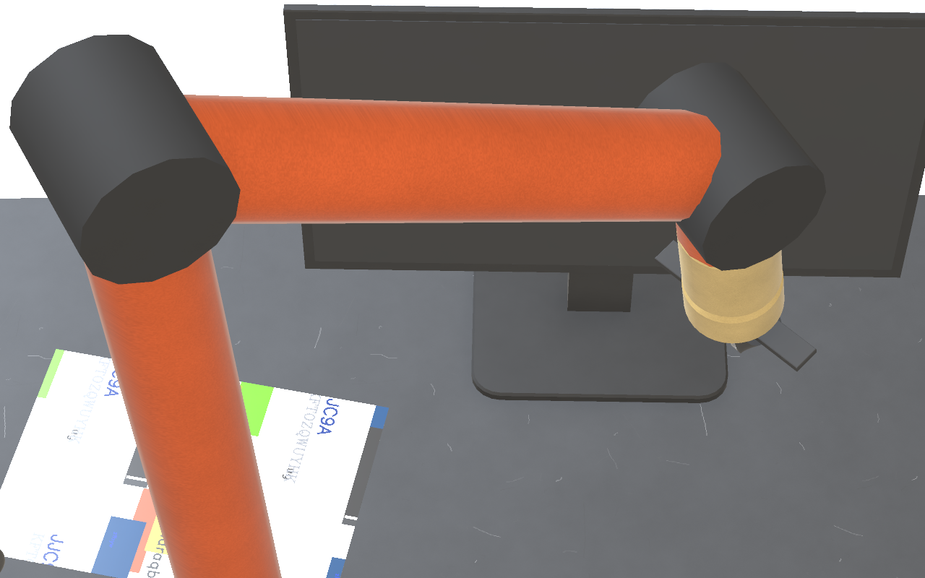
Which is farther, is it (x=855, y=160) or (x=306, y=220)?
(x=855, y=160)

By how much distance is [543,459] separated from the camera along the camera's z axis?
205.6 centimetres

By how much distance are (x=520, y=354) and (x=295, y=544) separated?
10.36 inches

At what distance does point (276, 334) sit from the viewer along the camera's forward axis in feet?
7.011

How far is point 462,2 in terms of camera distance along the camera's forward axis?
3.290 m

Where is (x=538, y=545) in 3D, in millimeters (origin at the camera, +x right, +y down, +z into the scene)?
(62, 210, 2004)

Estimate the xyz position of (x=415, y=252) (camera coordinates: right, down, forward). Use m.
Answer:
(-0.040, -0.031, 2.063)

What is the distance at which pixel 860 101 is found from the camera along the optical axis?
1903 millimetres

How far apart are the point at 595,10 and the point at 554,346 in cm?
38.1

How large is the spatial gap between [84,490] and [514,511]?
0.359 meters

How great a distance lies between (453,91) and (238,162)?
2.060ft

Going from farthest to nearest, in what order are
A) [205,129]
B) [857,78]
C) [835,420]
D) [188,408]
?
[835,420] → [857,78] → [188,408] → [205,129]

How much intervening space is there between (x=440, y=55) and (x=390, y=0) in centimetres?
143.7

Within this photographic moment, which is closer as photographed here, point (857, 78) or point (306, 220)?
point (306, 220)

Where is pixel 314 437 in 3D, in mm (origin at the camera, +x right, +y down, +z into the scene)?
(-125, 125, 2070)

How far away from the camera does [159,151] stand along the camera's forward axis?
4.050 ft

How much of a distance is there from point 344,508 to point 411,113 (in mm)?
713

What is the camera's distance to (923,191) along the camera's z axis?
3.085 m

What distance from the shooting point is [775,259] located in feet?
5.291

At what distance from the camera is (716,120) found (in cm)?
151.2

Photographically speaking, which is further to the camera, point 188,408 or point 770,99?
point 770,99

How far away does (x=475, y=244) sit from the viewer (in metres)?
2.053

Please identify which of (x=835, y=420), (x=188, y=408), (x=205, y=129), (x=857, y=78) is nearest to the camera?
(x=205, y=129)
